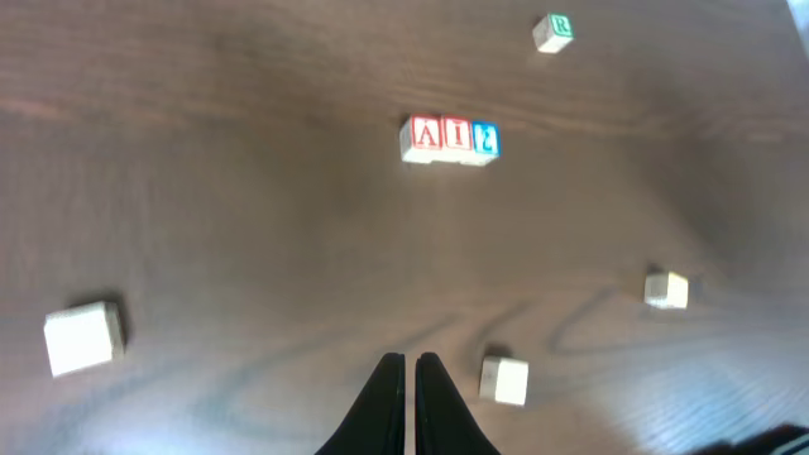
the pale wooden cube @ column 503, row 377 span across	3.7 cm
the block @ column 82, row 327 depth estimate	24.4 cm
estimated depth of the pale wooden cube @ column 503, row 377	34.4 cm
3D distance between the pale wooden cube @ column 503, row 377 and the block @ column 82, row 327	30.1 cm
